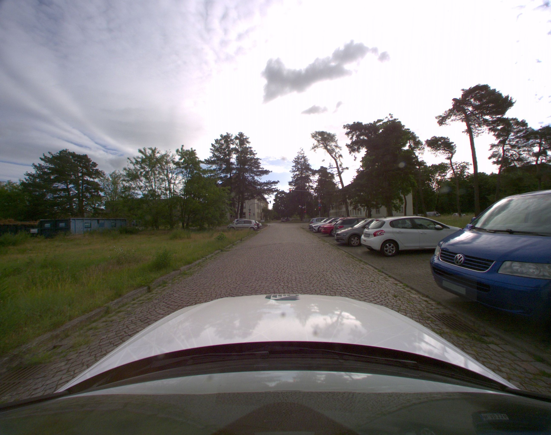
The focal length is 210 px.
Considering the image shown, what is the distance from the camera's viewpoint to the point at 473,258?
3.02 metres

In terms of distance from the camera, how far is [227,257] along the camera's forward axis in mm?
8516

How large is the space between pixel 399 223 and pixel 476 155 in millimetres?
28830

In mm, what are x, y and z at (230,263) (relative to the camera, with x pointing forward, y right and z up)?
(7259, -1736, -1639)

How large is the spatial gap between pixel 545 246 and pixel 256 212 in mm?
74695

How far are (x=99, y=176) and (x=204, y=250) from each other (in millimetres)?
55653

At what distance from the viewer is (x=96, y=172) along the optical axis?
176 feet

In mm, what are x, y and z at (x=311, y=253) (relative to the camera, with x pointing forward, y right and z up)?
(8809, 1382, -1557)

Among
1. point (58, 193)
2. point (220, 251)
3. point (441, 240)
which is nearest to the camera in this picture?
point (441, 240)

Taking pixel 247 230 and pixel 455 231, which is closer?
pixel 455 231

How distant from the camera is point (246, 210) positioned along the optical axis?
246 feet

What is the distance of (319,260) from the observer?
7202mm

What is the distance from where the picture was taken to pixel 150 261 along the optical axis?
6.98 m

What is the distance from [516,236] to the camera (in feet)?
9.51

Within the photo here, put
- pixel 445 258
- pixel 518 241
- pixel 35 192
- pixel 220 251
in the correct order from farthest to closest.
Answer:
pixel 35 192 → pixel 220 251 → pixel 445 258 → pixel 518 241

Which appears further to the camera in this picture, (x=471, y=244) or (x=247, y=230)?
(x=247, y=230)

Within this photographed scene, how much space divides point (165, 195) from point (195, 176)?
4154 mm

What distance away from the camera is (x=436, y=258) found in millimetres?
3761

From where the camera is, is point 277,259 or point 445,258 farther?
point 277,259

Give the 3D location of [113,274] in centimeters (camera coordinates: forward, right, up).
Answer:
(552, -443, -153)

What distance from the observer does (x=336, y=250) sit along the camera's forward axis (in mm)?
9780

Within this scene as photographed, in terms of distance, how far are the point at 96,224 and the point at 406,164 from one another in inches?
1299

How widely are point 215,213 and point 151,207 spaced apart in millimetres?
7442
